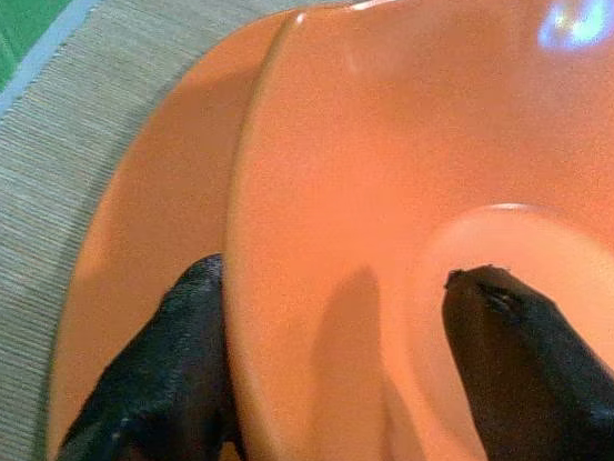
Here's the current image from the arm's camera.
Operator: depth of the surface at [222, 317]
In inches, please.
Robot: 2.9 inches
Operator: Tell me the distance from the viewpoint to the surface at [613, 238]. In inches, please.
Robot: 5.9 inches
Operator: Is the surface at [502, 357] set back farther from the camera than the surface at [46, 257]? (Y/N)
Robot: N
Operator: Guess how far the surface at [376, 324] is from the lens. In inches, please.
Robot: 4.5 inches
